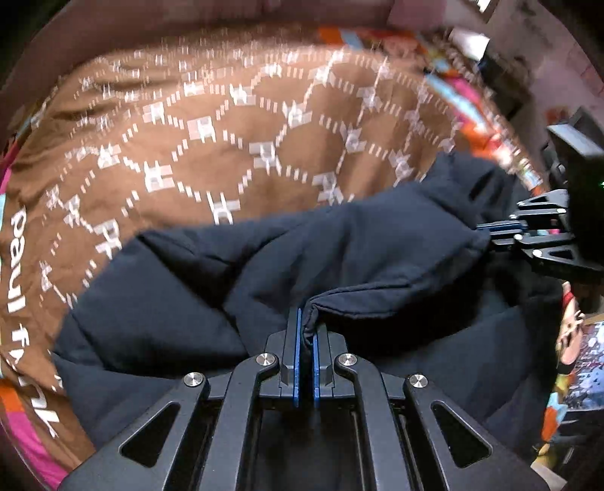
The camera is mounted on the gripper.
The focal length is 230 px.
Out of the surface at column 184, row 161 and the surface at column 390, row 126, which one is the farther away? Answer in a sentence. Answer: The surface at column 390, row 126 lies farther out.
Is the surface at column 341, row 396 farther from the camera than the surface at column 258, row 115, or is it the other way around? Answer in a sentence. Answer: The surface at column 258, row 115 is farther.
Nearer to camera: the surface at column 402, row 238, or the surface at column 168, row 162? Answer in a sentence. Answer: That would be the surface at column 402, row 238.
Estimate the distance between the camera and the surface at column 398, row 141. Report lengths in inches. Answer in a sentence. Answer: The camera is 9.0in from the surface at column 398, row 141.
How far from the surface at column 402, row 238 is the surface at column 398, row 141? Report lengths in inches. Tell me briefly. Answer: Best guess: 6.9in.
